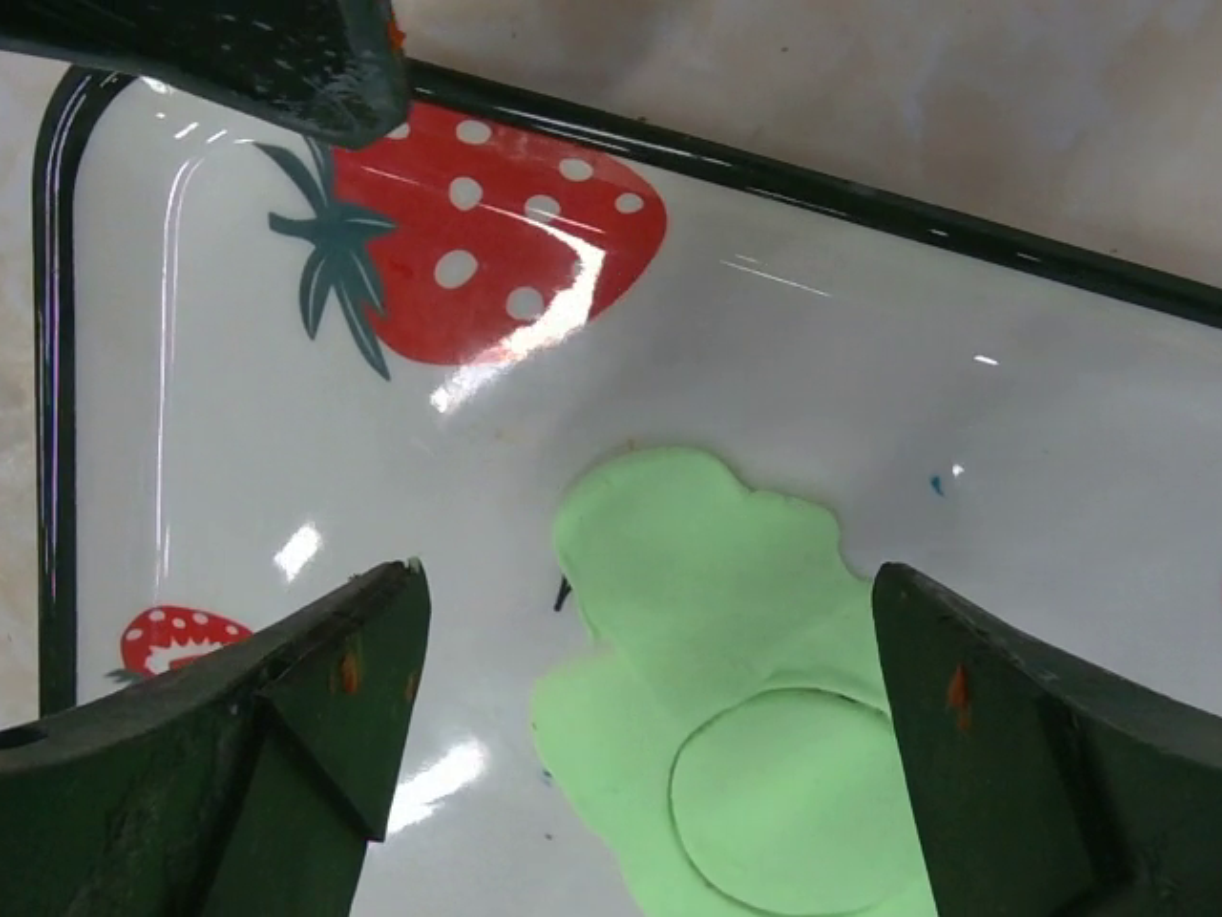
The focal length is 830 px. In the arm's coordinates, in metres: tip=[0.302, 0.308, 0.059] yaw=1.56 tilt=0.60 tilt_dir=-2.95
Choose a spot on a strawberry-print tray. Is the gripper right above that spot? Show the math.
Strawberry-print tray: pixel (365, 335)
Spot straight below the gripper: (670, 509)
Offset right in the image: about -0.068 m
Offset up in the image: about 0.037 m
Image right, in the arm's axes = (cos(yaw), sin(yaw)) = (cos(1.56), sin(1.56)) = (0.011, 1.000)
Image up, in the arm's axes = (-sin(yaw), cos(yaw)) = (-1.000, 0.011)
Move = offset right * image right + offset up * image up = -0.068 * (0.011, 1.000) + 0.037 * (-1.000, 0.011) = (-0.038, -0.068) m
Target = tip + move = (0.302, 0.308) + (-0.038, -0.068) = (0.264, 0.240) m
Length of the move = sqrt((-0.038)^2 + (-0.068)^2) = 0.078 m
Lined up (within 0.02 m)? 0.078 >= 0.02, so no
